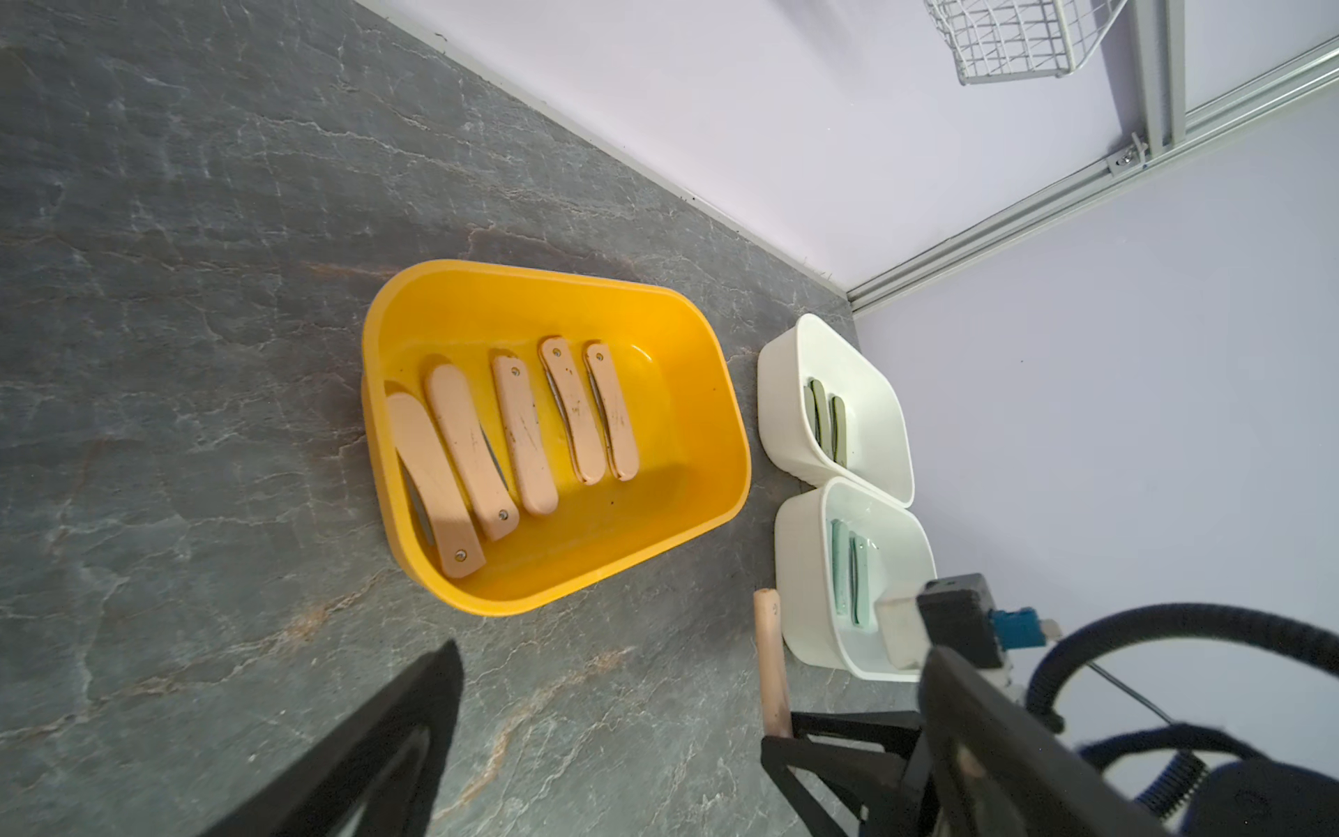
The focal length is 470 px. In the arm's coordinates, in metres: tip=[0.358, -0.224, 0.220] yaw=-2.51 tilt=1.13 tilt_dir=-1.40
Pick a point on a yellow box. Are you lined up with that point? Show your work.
Yellow box: at (566, 297)
Where the gripper would land if lowered vertically: (382, 674)
Gap right in the image ~ 0.040 m
Gap up in the image ~ 0.201 m
Image right, in the arm's axes = (cos(yaw), sin(yaw)) = (cos(-2.51), sin(-2.51)) = (-0.807, -0.590)
Image up, in the arm's axes = (-sin(yaw), cos(yaw)) = (0.590, -0.807)
Move = gap right * image right + gap up * image up = 0.040 * (-0.807, -0.590) + 0.201 * (0.590, -0.807) = (0.086, -0.186) m
Goal = tip + move = (0.358, -0.224) + (0.086, -0.186) = (0.444, -0.410) m
Distance to move = sqrt(0.086**2 + (-0.186)**2) = 0.205 m
Lined up (within 0.02 m)? 0.205 >= 0.02, so no
